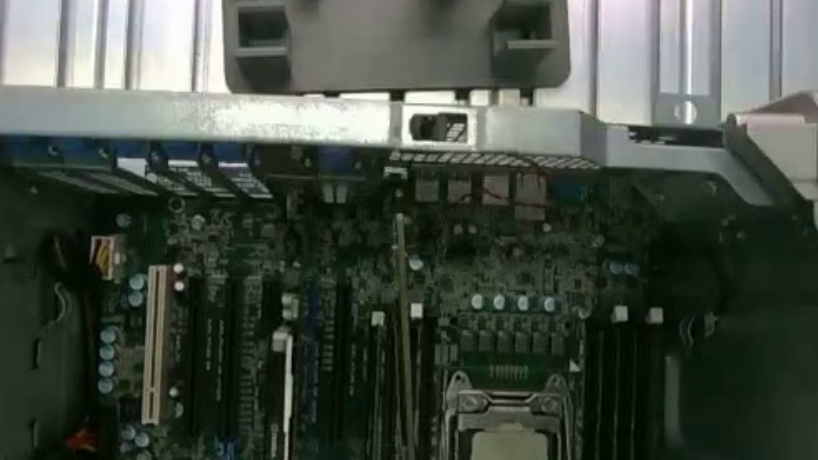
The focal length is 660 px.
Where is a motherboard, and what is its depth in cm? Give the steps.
Location: (250, 360)
Opposite edges: (100, 401), (585, 359)
Size in the image = √((585 - 100)² + (401 - 359)²) = 487 px
True size ≈ 27.4 cm
Depth = focal length · true size / size in the image = 660 · 27.4 / 487 = 37.1 cm
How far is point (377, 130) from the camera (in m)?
0.227
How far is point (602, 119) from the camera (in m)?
0.402
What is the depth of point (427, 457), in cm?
37.1
